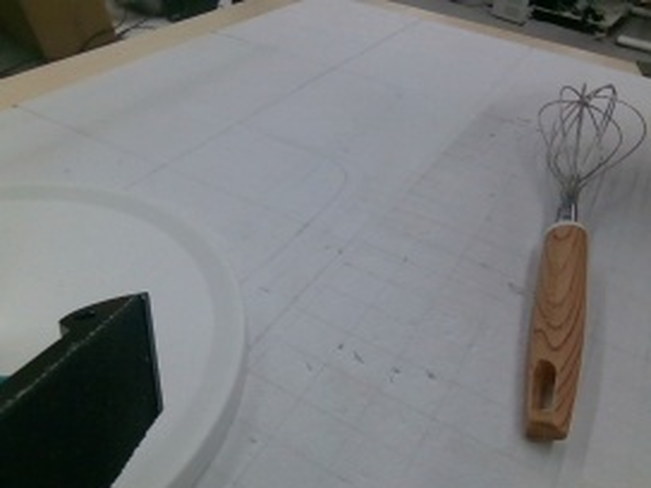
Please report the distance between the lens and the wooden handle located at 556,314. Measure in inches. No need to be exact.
Roughly 9 in from the viewpoint.
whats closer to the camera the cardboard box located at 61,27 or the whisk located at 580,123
the whisk
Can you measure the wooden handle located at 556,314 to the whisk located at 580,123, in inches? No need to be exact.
Just about 10 in.
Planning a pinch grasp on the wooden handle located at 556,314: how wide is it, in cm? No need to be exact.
Somewhere near 2 cm.
